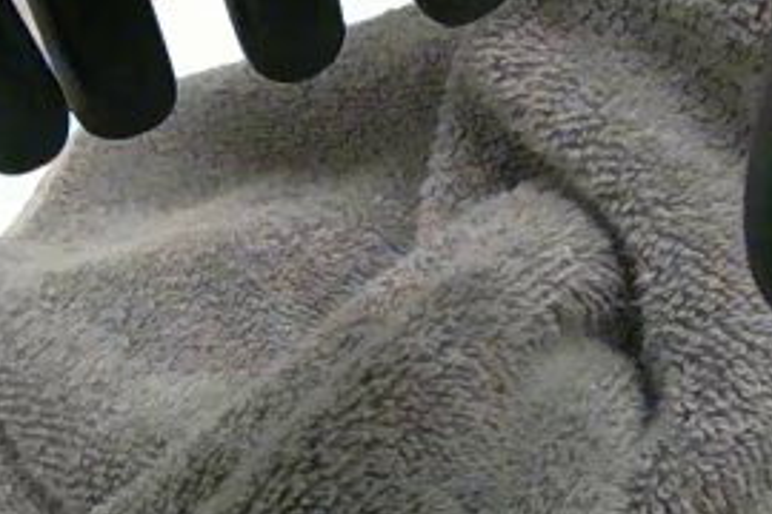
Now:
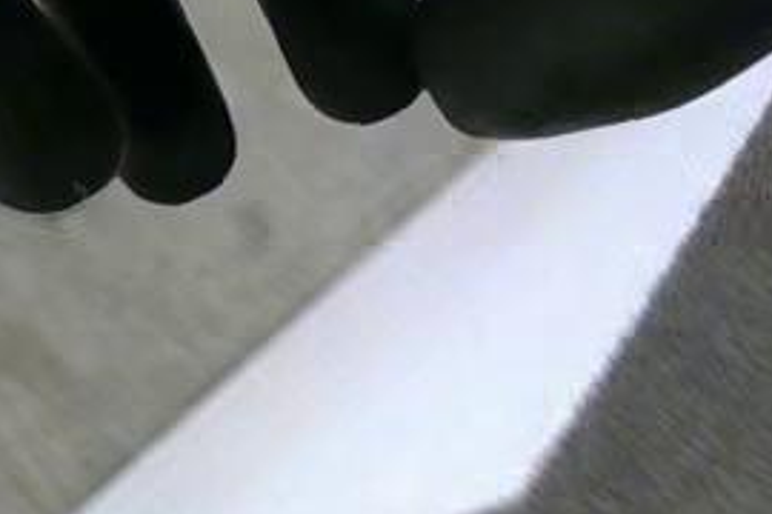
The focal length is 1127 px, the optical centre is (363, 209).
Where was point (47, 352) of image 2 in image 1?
out of view
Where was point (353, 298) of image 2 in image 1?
out of view
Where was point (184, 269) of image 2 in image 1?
out of view
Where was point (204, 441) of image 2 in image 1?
out of view
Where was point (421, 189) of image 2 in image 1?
out of view
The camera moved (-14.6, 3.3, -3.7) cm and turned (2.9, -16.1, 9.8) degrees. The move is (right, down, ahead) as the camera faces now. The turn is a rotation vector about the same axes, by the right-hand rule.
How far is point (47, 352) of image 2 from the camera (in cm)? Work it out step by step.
In image 1: out of view, so can't triangulate
Depth ~ 68.4 cm
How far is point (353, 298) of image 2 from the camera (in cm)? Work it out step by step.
In image 1: out of view, so can't triangulate
Depth ~ 75.2 cm
